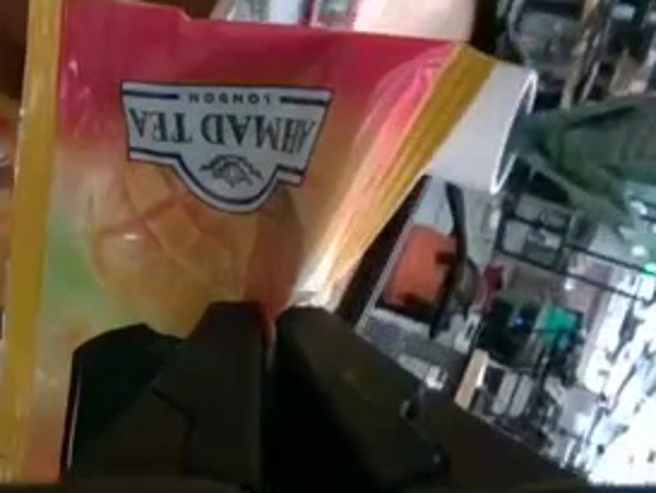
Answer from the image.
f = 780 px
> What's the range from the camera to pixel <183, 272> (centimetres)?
10.5
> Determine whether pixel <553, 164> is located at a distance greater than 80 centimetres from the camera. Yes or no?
No
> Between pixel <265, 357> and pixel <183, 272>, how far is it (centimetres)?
2.3
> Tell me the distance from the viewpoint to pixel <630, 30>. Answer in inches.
146.3
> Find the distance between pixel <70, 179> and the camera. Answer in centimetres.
10.4
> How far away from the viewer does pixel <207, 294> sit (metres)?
0.105
